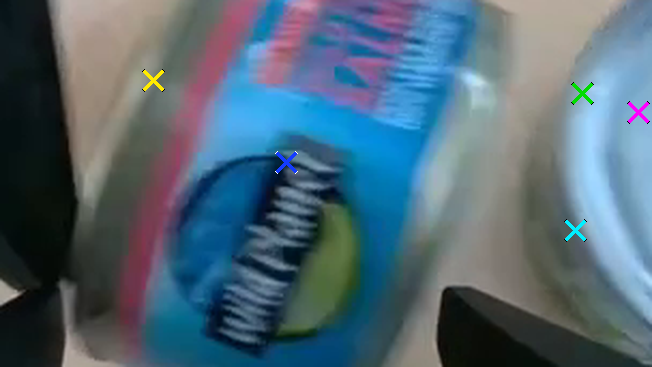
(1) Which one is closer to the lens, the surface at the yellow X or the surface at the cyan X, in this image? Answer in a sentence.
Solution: The surface at the yellow X sits closer.
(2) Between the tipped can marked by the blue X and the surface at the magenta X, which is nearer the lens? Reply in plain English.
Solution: Going with the tipped can marked by the blue X.
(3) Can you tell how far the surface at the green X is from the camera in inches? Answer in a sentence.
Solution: That's 5.7 inches.
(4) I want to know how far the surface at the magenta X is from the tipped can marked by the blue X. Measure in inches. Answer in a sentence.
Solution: It comes to 3.2 inches.
